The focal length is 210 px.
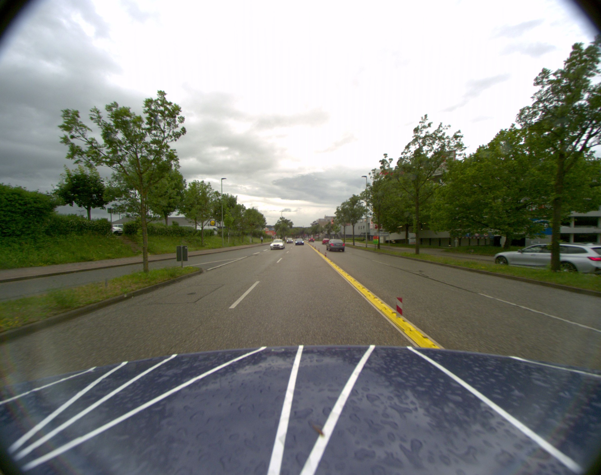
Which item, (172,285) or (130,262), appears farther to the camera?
(130,262)

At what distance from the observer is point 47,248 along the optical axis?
12.0m

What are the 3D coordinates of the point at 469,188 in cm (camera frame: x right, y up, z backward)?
(1625, 493, -2046)

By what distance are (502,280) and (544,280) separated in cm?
119

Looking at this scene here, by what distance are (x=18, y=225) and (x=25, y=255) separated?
1744 millimetres

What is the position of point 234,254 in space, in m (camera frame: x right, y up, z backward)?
(-7.08, -1.48, -22.19)

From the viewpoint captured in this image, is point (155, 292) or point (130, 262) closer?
point (155, 292)

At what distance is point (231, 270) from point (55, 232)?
12.1m

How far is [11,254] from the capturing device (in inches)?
403

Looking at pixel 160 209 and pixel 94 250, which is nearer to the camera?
pixel 94 250

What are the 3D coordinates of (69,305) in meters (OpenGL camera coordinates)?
(-5.34, -1.50, -4.86)

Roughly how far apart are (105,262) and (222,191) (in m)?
19.9

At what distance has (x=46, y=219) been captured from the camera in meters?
12.1

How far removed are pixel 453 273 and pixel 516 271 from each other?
2.23 m

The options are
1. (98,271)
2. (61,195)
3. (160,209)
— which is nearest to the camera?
(98,271)

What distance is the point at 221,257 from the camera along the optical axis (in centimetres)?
1854

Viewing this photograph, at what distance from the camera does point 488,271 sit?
383 inches

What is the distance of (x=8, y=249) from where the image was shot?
10.4 meters

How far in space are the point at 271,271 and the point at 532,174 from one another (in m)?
22.8

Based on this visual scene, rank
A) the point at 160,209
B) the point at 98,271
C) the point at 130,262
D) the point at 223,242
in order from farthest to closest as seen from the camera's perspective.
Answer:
the point at 223,242
the point at 160,209
the point at 130,262
the point at 98,271

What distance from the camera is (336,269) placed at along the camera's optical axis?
406 inches

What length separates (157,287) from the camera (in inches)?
284

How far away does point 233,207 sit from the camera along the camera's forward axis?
171 ft
